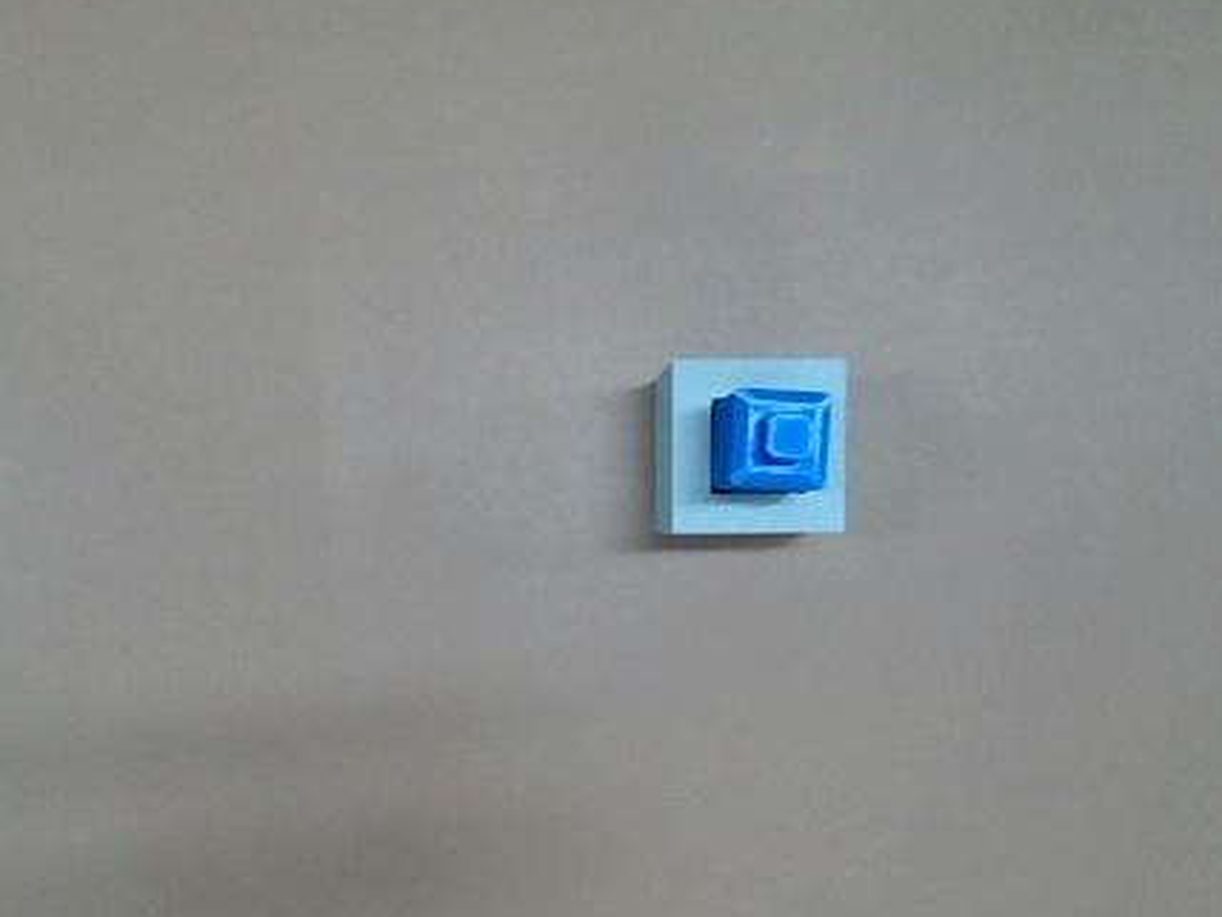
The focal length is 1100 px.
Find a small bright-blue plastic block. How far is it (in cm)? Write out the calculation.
Position in the image: (769, 432)
Edges: (712, 441), (826, 441)
Apparent size = 826 − 712 = 114 px
Actual size ≈ 5.7 cm
Distance = focal length × actual size / apparent size = 1100 × 5.7 / 114 = 55.0 cm
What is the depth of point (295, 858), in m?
0.664
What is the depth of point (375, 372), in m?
0.644
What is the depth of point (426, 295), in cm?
64.1
